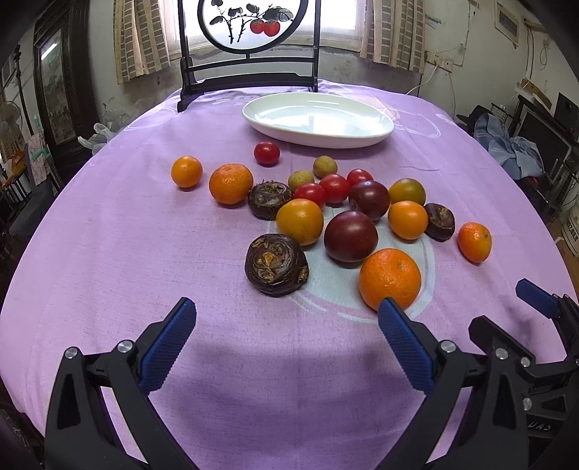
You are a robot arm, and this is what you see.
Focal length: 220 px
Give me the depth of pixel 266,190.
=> Around 20.3 centimeters.
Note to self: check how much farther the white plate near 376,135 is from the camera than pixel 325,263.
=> Around 8.3 centimeters.
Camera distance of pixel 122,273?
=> Around 16.1 centimeters.
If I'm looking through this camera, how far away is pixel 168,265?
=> Around 16.9 centimeters.
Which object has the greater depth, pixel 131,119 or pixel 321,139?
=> Pixel 131,119.
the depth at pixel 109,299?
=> Around 14.3 centimeters.
